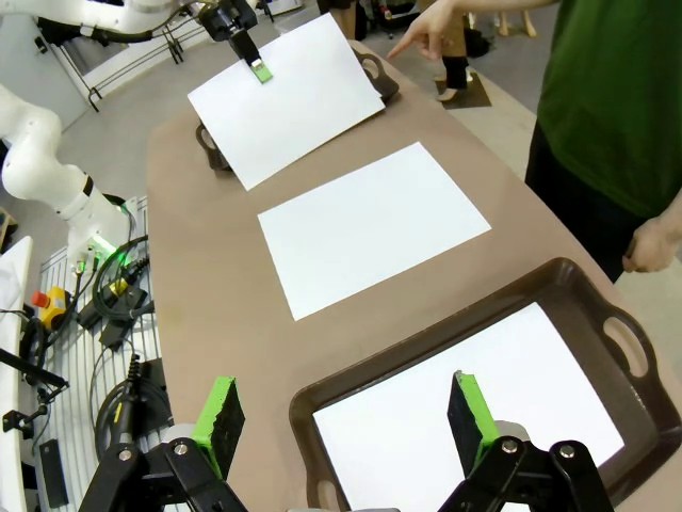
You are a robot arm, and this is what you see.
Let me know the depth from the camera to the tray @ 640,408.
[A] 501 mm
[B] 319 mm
B
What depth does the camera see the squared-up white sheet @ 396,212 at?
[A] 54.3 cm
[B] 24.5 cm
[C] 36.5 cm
A
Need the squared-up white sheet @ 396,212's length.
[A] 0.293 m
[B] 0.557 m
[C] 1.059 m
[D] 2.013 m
A
